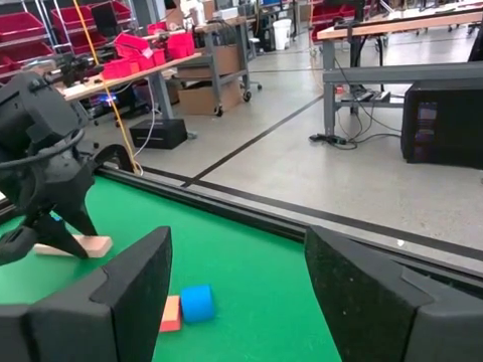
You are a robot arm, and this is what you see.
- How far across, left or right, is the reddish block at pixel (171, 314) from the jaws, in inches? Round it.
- 2 inches to the left
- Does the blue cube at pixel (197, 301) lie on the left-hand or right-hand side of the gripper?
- Left
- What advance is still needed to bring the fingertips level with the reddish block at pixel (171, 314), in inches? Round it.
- 6 inches
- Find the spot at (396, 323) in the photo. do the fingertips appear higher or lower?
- Higher
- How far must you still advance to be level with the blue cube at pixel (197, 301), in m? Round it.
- 0.16 meters
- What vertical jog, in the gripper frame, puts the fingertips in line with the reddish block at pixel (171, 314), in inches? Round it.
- 7 inches down
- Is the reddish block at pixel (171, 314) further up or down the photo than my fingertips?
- Down
